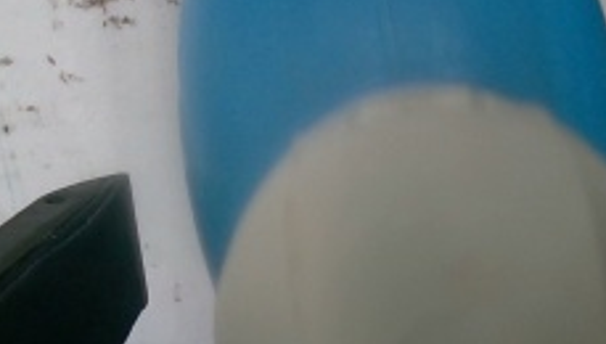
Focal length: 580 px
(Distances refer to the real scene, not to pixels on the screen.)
So how far is the point at (x=173, y=194) from the point at (x=104, y=199)? Roughly is fine.
20 centimeters
How far back from the lens is the point at (x=162, y=337)? Roughly is fine.
31 centimeters
I want to know how far the point at (x=170, y=231) is from the point at (x=170, y=170). Roughly is fine.
3 centimeters
How far away from the viewer does the point at (x=86, y=62) sit? Roughly is fine.
27 centimeters
Is the point at (x=160, y=136) in excess of 60 centimeters from the lens? Reply YES or NO.
NO
Depth to the point at (x=104, y=199), please. Roughly is fine.
9 centimeters
The point at (x=86, y=62) is how far from the point at (x=162, y=337)? Roughly is fine.
14 centimeters
